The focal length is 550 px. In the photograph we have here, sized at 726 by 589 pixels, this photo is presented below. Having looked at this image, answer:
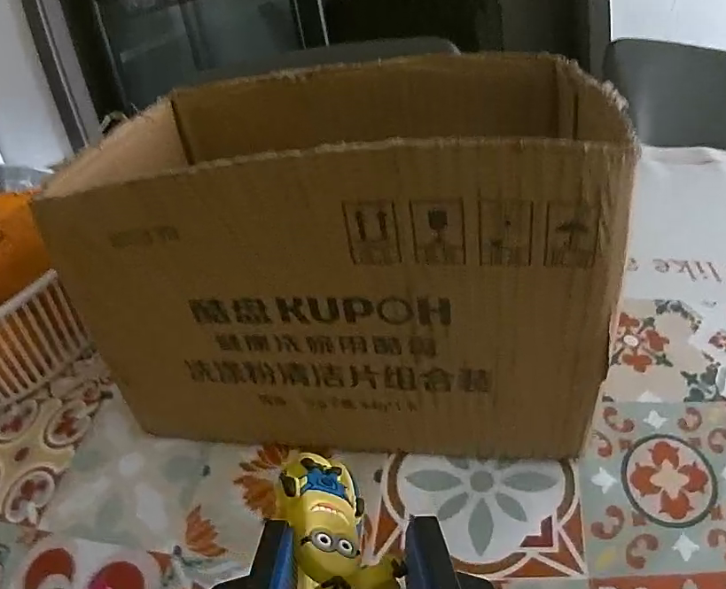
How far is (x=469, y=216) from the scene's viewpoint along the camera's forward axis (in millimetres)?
167

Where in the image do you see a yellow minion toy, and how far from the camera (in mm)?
(332, 555), 111 mm

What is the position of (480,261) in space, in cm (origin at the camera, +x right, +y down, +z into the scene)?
(3.8, -1.1, 17.6)

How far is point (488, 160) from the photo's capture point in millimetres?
155

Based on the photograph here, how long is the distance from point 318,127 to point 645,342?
0.226 m

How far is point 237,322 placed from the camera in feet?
0.696

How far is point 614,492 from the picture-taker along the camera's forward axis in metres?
0.215

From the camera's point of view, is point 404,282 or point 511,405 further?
point 511,405

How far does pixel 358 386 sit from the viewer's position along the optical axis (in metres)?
0.222

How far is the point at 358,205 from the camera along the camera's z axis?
0.564 feet

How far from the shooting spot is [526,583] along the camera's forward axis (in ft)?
0.616

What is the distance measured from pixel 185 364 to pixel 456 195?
143 mm

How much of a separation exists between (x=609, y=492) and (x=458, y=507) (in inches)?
2.77

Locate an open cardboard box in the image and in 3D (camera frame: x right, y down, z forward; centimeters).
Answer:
(341, 281), at (-0.7, -0.5, 19.2)

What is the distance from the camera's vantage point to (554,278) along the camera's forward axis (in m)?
0.174

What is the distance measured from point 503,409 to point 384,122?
6.73 inches

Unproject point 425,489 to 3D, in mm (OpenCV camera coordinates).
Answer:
(28, 87, 234)

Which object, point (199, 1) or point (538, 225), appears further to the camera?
point (199, 1)
